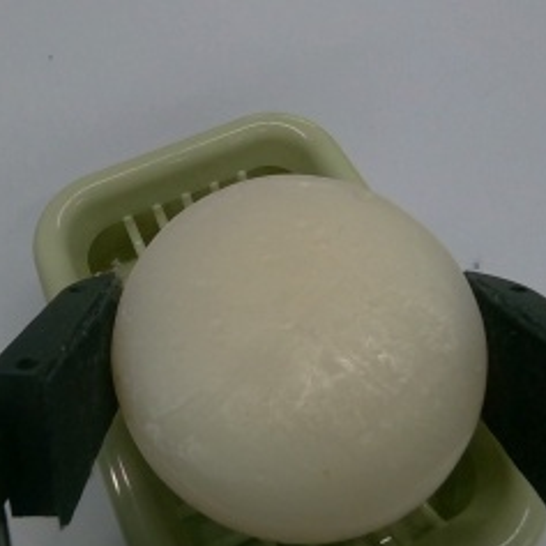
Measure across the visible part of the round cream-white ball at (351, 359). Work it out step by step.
True size ~ 6.0 cm
Edges: (114, 359), (484, 359)
Size in the image = 484 - 114 = 370 px
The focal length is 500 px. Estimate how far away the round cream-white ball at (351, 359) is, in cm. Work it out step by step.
Distance from the camera = focal length * true size / size in the image = 500 * 6.0 / 370 = 8.1 cm
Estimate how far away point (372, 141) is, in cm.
17.6
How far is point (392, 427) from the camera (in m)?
0.072
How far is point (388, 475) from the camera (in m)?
0.071
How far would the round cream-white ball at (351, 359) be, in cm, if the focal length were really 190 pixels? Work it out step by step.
Distance from the camera = focal length * true size / size in the image = 190 * 6.0 / 370 = 3.1 cm
